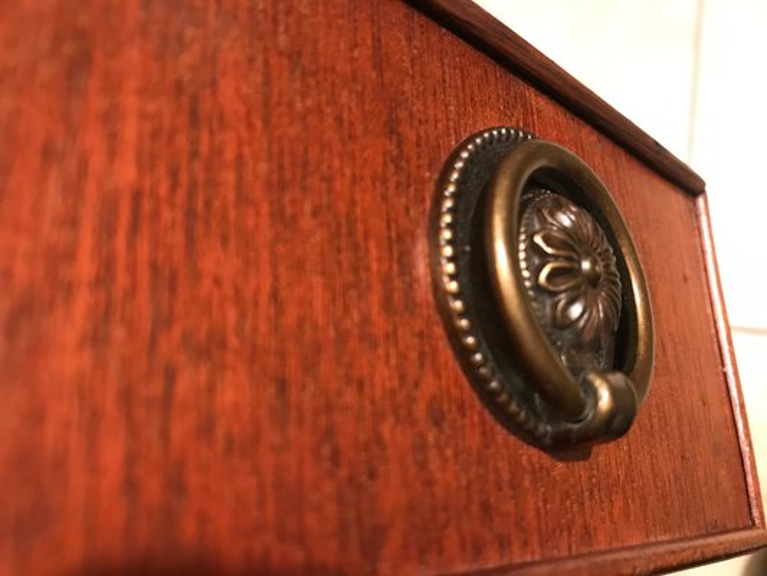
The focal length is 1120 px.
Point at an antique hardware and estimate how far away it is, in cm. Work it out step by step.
Location: (541, 290)
Edge pixels: (487, 131), (593, 439)
Size in the image = √((593 - 487)² + (439 - 131)²) = 326 px
Actual size ≈ 5.0 cm
Depth = focal length × actual size / size in the image = 1120 × 5.0 / 326 = 17.2 cm
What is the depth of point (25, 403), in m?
0.13
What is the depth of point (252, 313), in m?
0.14
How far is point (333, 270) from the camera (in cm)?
15.4
